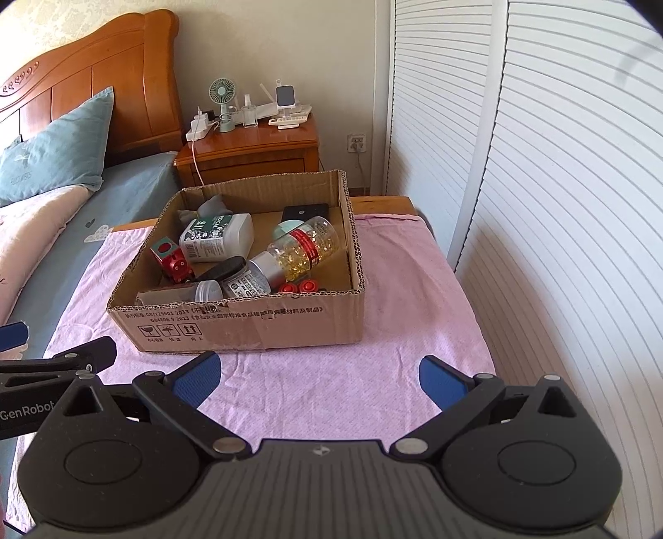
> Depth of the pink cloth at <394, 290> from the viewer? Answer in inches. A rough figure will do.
About 14 in from the camera.
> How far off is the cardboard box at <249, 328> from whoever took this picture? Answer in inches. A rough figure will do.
I'd estimate 11 in.
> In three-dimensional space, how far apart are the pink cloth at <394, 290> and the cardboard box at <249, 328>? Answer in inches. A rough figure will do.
About 7 in, straight-line.
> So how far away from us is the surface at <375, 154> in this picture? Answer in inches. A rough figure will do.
Maybe 52 in.
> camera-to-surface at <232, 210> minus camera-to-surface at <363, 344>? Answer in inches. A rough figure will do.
6 in behind.
